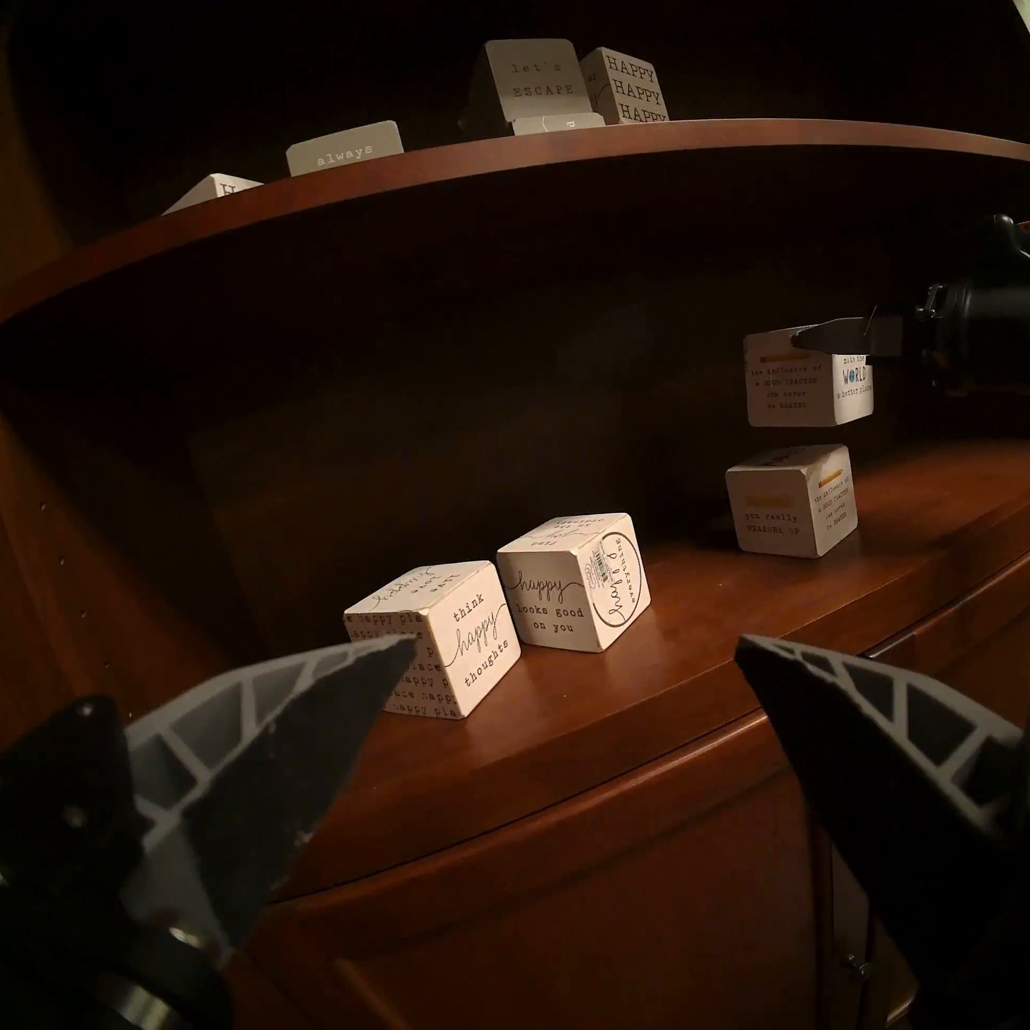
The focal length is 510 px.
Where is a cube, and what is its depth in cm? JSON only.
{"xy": [454, 606], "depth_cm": 31.6}
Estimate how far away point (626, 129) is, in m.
0.252
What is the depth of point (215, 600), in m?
0.418
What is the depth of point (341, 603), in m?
0.510
